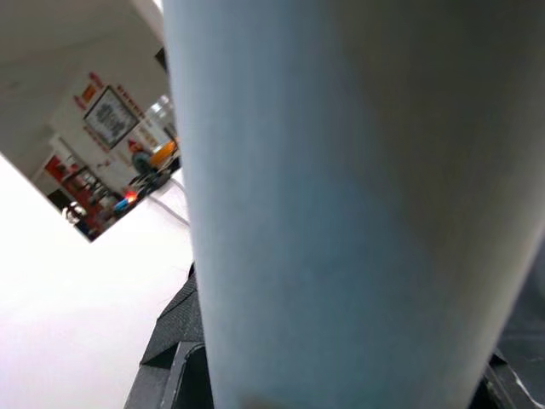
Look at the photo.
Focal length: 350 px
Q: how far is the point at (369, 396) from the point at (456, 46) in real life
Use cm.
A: 5.8
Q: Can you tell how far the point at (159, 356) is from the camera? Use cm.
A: 6.6
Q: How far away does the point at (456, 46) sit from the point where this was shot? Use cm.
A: 4.3
